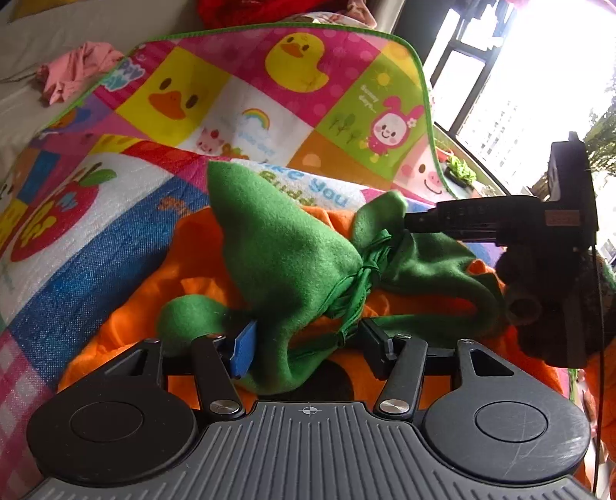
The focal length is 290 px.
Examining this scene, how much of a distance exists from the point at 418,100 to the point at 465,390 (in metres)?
0.547

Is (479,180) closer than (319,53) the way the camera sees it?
No

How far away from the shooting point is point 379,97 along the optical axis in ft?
1.483

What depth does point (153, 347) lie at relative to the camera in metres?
0.083

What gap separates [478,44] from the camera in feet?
6.111

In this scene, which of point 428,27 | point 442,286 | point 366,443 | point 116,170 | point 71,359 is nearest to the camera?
point 366,443

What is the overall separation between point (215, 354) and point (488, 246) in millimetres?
378

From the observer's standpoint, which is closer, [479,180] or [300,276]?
[300,276]

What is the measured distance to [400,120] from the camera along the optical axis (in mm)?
490

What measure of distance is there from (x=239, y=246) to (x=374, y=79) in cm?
45.4

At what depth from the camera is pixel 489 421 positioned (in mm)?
48

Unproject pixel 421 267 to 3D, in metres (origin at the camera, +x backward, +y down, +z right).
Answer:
(-0.198, 0.010, 0.082)

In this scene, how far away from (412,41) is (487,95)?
1.908 m

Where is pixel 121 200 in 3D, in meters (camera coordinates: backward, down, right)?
(-0.200, -0.044, -0.155)

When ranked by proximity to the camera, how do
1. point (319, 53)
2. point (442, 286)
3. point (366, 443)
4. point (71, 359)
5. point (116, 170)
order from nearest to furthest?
point (366, 443) < point (71, 359) < point (442, 286) < point (116, 170) < point (319, 53)

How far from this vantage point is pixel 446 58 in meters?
2.333

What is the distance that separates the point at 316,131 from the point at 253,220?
0.411 meters

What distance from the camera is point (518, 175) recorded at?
1900 mm

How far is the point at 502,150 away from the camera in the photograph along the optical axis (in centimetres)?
200.1

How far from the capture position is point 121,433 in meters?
0.044

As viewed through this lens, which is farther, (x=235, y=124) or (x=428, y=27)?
(x=428, y=27)

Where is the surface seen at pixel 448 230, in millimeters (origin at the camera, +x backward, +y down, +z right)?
(-203, -18, 108)

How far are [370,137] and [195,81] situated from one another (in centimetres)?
36.0
